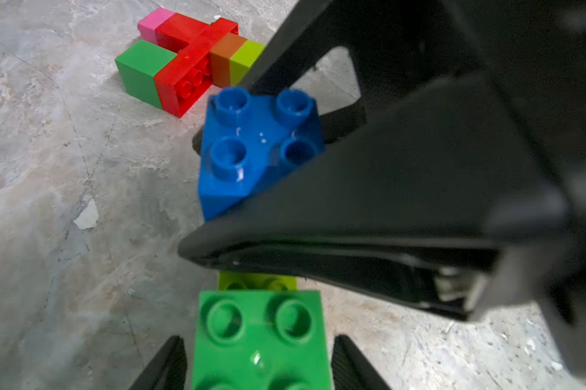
the depth at the blue brick near 262,131? Use inches. Round it. Format: JSON
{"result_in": 3}
Does the extended centerline of the gripper come within 1 inch of the blue brick near 262,131? Format: JSON
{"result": false}
How far away is the green lego brick near 262,374 from the hand's fingertips? Use inches. Round it. Format: JSON
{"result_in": 1}
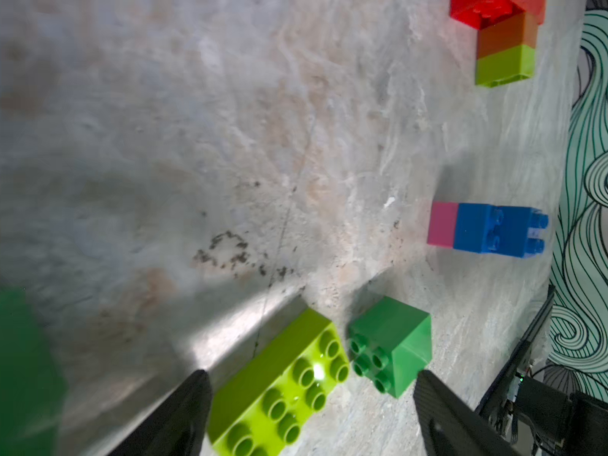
the depth at the green square brick near 505,67? Use inches. Round it. Format: JSON
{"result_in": 8}
Does the extended centerline of the gripper come within 2 inches of the pink brick near 442,224? Format: JSON
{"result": false}
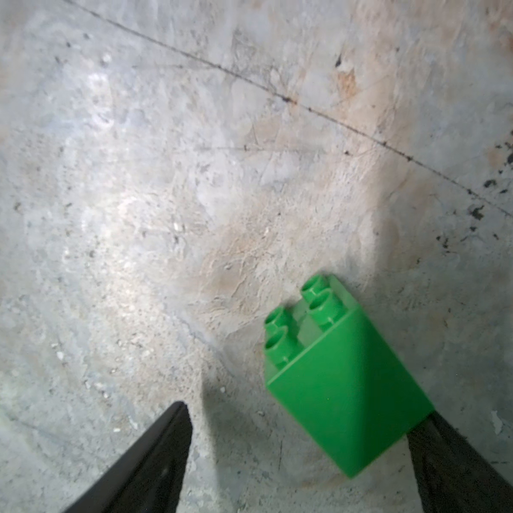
the depth at the small green lego brick near 337,378? Use inches. Round it. Format: JSON
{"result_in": 3}
